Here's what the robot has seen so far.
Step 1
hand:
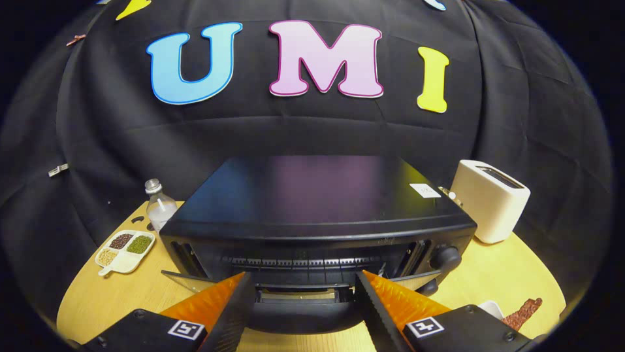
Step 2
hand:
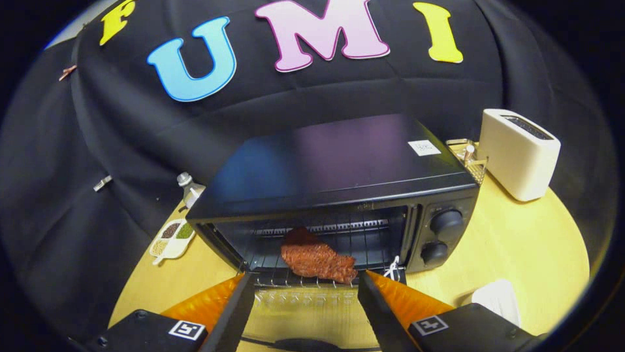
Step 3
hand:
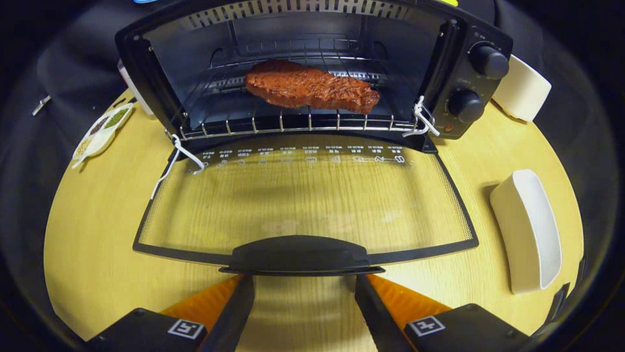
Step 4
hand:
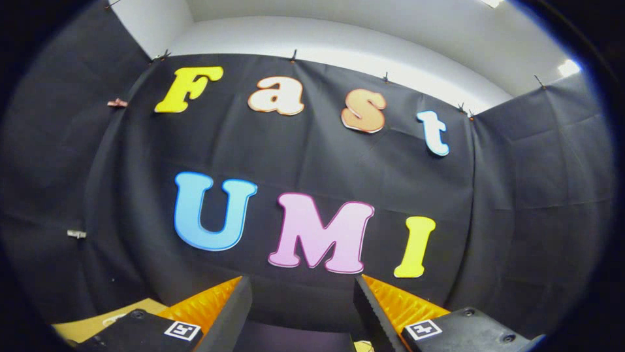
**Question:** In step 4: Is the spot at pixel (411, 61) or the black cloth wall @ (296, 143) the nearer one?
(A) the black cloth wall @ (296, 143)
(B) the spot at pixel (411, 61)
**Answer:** A

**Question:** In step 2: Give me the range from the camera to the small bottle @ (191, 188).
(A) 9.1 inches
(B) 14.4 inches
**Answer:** B

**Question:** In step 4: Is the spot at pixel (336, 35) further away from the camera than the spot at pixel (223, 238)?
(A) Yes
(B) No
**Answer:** A

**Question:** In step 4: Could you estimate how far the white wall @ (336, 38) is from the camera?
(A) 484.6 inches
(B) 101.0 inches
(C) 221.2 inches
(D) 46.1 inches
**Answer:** D

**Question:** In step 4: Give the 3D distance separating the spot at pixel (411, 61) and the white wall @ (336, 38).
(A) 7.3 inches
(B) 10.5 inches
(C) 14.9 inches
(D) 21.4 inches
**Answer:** D

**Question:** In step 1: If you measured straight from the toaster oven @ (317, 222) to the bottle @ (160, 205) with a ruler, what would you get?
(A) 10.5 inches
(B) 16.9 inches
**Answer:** A

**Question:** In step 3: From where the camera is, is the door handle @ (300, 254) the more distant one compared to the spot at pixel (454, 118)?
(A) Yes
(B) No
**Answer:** B

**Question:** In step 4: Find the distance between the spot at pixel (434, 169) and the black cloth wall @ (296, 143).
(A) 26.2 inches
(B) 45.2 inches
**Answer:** A

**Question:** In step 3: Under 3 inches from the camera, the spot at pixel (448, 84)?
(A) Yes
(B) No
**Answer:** B

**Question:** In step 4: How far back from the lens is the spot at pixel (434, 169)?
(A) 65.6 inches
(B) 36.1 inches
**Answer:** B

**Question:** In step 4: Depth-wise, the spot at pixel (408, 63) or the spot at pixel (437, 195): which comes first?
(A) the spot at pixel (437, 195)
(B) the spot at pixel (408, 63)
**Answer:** A

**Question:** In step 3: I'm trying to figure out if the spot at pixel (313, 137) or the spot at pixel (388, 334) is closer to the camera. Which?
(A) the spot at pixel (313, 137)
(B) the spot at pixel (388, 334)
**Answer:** B

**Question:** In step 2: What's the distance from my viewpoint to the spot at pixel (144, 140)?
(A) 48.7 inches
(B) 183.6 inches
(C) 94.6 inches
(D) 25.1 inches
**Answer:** D

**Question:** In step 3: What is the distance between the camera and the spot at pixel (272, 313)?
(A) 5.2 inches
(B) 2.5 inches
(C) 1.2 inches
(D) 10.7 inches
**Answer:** A

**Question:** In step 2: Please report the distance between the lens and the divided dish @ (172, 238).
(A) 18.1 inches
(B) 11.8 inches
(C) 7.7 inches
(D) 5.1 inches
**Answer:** A

